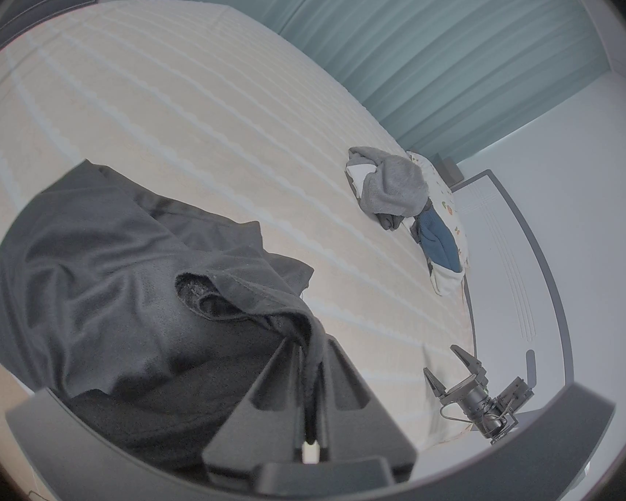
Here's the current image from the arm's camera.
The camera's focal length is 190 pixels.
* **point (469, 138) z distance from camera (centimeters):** 111
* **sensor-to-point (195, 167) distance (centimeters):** 19
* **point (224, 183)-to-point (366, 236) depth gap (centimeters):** 16
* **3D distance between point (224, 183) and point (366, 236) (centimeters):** 27
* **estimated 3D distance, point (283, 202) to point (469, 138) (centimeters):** 177
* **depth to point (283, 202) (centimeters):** 26
